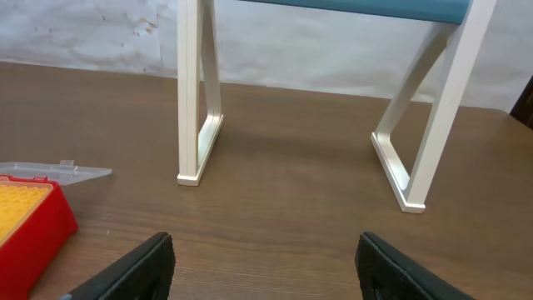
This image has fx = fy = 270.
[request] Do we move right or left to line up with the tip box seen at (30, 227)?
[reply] left
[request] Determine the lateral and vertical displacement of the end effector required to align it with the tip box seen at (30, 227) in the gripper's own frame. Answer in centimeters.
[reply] 19.2 left and 8.1 down
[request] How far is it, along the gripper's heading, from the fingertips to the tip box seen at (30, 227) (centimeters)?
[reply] 9.2
